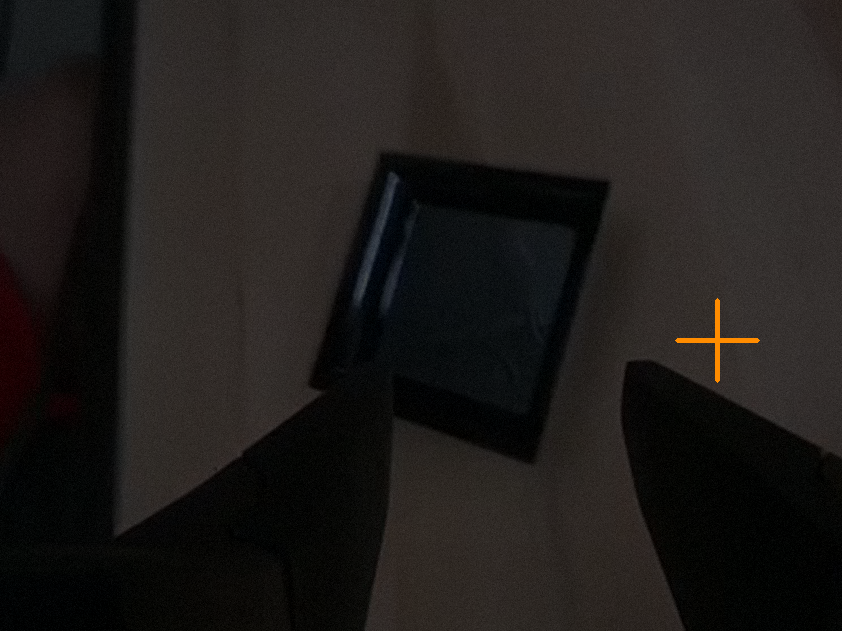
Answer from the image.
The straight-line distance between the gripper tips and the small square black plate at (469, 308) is 7 cm.
